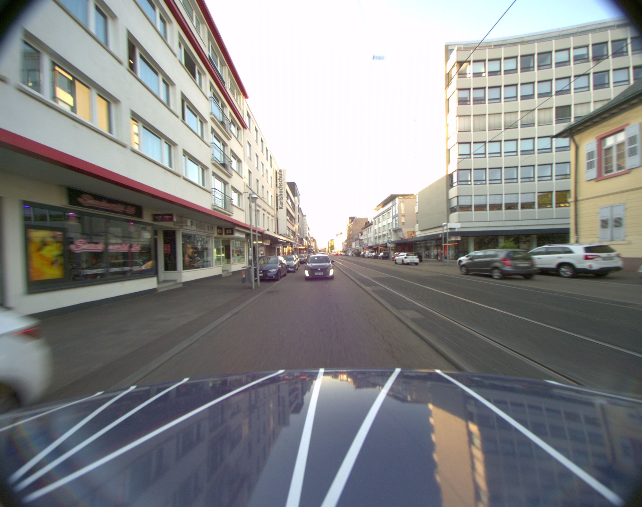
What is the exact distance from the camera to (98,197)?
6419 mm

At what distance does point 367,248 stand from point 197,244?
6300 cm

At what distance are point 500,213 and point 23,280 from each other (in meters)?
36.0

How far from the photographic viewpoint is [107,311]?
682cm

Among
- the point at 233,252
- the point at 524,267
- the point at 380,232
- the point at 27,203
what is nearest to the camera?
the point at 27,203

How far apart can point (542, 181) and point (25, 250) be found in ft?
131

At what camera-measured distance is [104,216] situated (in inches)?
270

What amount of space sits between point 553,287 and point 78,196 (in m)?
17.0

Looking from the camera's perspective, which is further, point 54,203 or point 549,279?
point 549,279

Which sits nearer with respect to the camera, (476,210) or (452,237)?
(452,237)

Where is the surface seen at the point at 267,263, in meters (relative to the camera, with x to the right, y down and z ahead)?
(-3.83, 0.50, 15.62)

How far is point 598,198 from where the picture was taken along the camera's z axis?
1322 cm

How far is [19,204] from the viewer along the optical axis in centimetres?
502

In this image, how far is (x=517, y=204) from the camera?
2716 centimetres

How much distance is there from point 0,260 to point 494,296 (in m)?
12.8

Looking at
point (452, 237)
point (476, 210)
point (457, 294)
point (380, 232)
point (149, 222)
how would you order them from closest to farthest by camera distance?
1. point (457, 294)
2. point (149, 222)
3. point (452, 237)
4. point (476, 210)
5. point (380, 232)

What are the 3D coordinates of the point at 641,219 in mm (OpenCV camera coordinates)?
(16272, -1871, 11502)

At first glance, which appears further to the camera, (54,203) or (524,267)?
(524,267)

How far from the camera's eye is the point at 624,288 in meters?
8.97

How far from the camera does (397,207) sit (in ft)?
157

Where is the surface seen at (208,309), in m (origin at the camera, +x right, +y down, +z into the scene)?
(-3.56, 1.66, 7.05)

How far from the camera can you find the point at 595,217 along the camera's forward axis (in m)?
13.4

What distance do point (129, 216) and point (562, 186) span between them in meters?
39.3
